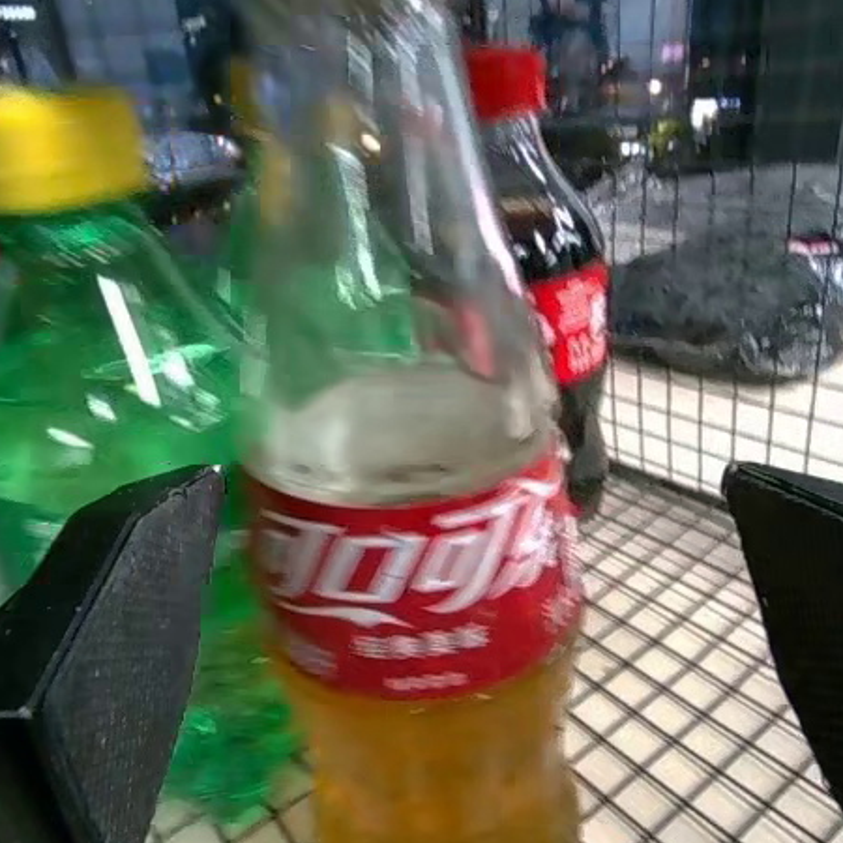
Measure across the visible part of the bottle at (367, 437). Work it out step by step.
Real size ≈ 4.7 cm
Opposite edges: (245, 450), (551, 420)
Size in the image = sqrt((551 - 245)^2 + (450 - 420)^2) = 307 px
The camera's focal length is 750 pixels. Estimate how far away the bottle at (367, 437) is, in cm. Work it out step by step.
Depth = focal length * real size / size in the image = 750 * 4.7 / 307 = 11.5 cm
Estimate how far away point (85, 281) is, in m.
0.128
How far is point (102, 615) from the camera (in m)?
0.066
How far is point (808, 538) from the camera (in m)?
0.082
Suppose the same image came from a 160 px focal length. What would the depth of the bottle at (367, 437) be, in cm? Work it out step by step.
Depth = focal length * real size / size in the image = 160 * 4.7 / 307 = 2.4 cm
